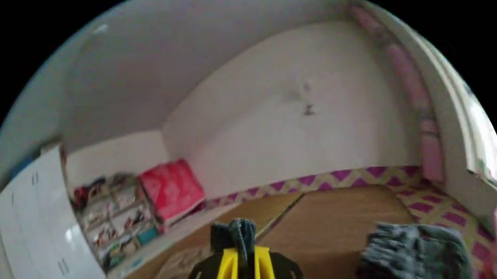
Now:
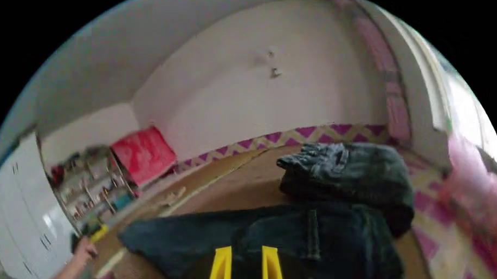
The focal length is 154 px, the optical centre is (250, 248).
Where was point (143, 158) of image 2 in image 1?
[171, 192]
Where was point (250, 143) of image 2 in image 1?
[282, 185]
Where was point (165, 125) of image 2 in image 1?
[195, 159]
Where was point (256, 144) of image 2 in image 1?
[288, 187]
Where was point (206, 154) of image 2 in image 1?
[236, 193]
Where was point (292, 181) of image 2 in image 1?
[372, 275]
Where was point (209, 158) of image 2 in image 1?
[239, 198]
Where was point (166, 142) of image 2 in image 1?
[194, 177]
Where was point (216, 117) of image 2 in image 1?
[247, 157]
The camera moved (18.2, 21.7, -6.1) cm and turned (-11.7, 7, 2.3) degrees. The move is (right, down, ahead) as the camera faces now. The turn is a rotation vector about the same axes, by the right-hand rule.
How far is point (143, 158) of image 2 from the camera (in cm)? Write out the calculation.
Match in image 1: (171, 192)
Lens distortion: too large to triangulate
Depth ≈ 224.4 cm
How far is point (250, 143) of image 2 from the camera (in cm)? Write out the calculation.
Match in image 1: (282, 185)
Lens distortion: too large to triangulate
Depth ≈ 196.5 cm
